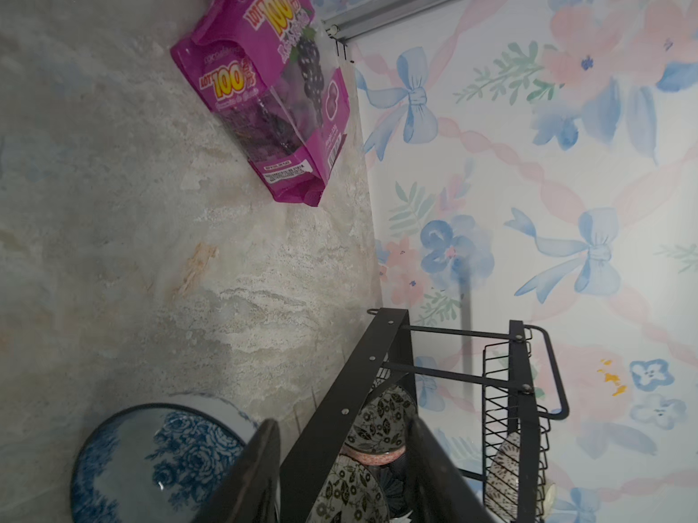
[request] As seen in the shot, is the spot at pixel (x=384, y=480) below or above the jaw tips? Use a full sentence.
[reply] In the shot, the spot at pixel (x=384, y=480) is below the jaw tips.
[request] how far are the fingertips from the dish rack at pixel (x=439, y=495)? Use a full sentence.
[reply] The distance from the fingertips to the dish rack at pixel (x=439, y=495) is 3.7 cm.
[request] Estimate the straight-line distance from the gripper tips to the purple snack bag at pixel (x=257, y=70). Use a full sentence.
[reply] Measured from the fingertips, the purple snack bag at pixel (x=257, y=70) is 22.2 cm away.
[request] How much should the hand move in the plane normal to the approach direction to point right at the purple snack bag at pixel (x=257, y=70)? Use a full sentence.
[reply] The in-plane displacement from the gripper axis to the purple snack bag at pixel (x=257, y=70) amounts to 6.2 cm to the left and 10.4 cm up.
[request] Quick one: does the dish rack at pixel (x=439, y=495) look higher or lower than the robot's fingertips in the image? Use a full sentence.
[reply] In the image, the dish rack at pixel (x=439, y=495) appears lower than the robot's fingertips.
